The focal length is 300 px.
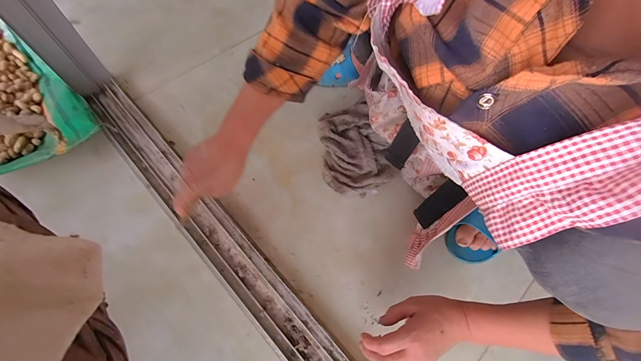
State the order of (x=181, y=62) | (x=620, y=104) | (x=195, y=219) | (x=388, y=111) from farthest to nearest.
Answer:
(x=181, y=62) > (x=195, y=219) > (x=388, y=111) > (x=620, y=104)

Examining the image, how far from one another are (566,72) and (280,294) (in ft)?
1.516

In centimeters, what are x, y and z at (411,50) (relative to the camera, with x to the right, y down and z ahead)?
(8.0, -11.4, 26.3)

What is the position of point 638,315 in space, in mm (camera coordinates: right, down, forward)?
(230, 98, 216)

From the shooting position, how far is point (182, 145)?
0.597 meters

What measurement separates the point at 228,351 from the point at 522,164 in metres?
0.463

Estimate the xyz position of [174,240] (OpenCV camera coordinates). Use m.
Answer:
(-0.253, 0.104, 0.515)

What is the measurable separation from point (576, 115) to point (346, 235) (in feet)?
1.384

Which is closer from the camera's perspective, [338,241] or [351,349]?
[351,349]

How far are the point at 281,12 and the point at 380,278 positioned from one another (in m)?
0.442

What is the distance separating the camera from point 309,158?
0.608m

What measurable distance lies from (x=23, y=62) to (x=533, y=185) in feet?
2.969

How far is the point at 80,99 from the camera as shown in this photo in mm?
561

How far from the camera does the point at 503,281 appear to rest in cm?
53.1

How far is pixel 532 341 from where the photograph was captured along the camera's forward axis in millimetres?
353

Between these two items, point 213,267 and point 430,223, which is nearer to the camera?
point 430,223

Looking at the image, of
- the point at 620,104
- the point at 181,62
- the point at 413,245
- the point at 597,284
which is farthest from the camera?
the point at 181,62

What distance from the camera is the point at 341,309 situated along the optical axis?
49.6cm

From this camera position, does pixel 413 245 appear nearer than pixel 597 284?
No

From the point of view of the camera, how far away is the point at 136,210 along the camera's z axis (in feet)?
1.722

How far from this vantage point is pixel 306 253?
53.8 cm

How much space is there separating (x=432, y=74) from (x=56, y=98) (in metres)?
0.676

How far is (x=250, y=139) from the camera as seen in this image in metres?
0.414
